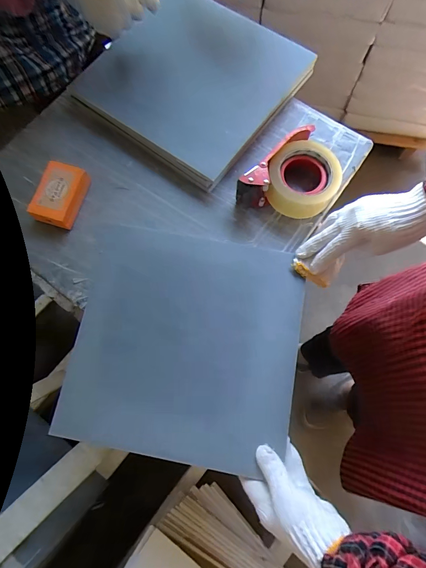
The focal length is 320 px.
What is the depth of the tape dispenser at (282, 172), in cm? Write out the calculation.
Opposite edges: (235, 199), (314, 129)
True span ~ 16.2 cm
Span in the image = sqrt((314 - 235)**2 + (199 - 129)**2) = 106 px
Depth = focal length * true span / span in the image = 320 * 16.2 / 106 = 48.9 cm
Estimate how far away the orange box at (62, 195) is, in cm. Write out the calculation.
Opposite edges: (72, 165), (47, 224)
True span ~ 10.1 cm
Span in the image = sqrt((72 - 47)**2 + (224 - 165)**2) = 64 px
Depth = focal length * true span / span in the image = 320 * 10.1 / 64 = 50.5 cm
